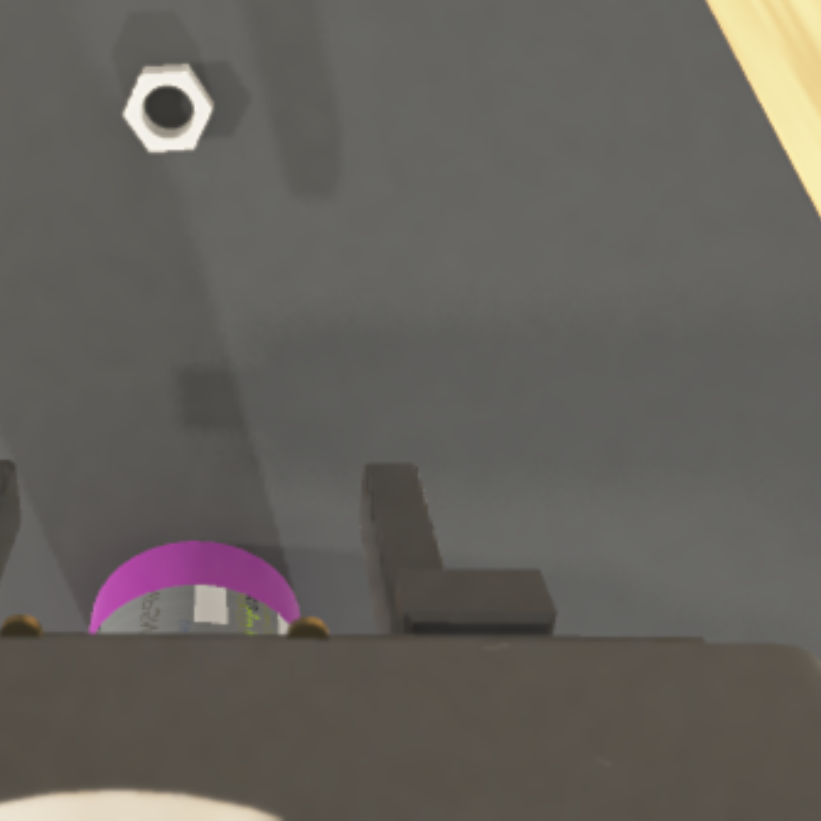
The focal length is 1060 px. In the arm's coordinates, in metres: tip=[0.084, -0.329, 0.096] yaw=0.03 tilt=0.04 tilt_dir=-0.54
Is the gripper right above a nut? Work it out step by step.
Nut: at (158, 133)
Going straight down, the gripper lands at: (195, 393)
Error right in the image ~ -0.005 m
Error up in the image ~ 0.052 m
Image right, in the arm's axes = (cos(yaw), sin(yaw)) = (cos(0.03), sin(0.03)) = (1.000, 0.030)
Image up, in the arm's axes = (-sin(yaw), cos(yaw)) = (-0.030, 1.000)
Move = error right * image right + error up * image up = -0.005 * (1.000, 0.030) + 0.052 * (-0.030, 1.000) = (-0.007, 0.052) m
New position = tip + move = (0.084, -0.329) + (-0.007, 0.052) = (0.077, -0.277) m
Distance to move = sqrt((-0.007)**2 + 0.052**2) = 0.052 m
Lined up (within 0.02 m)? 0.052 >= 0.02, so no
